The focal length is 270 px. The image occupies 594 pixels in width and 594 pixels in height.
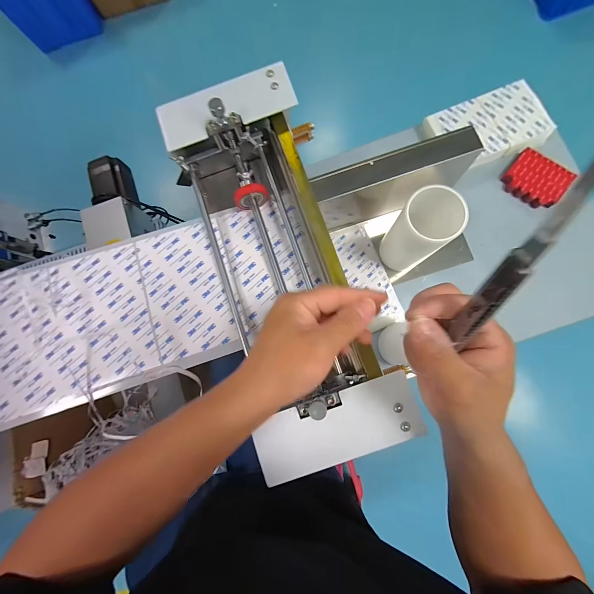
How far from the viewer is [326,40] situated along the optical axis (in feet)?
5.069

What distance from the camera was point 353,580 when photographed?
1.028 feet

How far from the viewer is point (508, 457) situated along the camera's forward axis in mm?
224

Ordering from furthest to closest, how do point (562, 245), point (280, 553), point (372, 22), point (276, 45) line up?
point (276, 45)
point (372, 22)
point (562, 245)
point (280, 553)

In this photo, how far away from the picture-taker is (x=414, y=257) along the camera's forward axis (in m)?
0.470

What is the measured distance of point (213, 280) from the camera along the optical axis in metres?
0.397

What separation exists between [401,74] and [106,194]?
67.86 inches

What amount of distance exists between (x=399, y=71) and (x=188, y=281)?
1.871 meters

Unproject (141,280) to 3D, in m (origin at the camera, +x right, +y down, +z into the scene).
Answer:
(-0.226, -0.025, 0.399)

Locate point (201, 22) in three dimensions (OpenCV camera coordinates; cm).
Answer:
(-53.0, -153.2, 152.8)

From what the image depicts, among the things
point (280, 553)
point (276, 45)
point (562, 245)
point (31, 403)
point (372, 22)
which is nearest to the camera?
point (280, 553)

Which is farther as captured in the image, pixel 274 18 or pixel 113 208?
pixel 274 18

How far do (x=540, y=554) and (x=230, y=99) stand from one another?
0.563 metres

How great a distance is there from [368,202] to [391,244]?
0.492 feet

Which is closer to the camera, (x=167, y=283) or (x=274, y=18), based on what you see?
(x=167, y=283)

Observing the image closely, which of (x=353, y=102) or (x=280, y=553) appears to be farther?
(x=353, y=102)

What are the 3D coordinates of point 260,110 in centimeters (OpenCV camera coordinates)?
(-4.9, -24.9, 36.5)

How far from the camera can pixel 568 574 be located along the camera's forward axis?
234 millimetres

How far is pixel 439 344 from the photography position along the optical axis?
0.196m

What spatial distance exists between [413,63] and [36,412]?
2.104 meters

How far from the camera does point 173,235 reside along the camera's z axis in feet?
1.354

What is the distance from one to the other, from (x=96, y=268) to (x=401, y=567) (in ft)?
1.794

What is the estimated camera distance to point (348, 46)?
1.526 meters
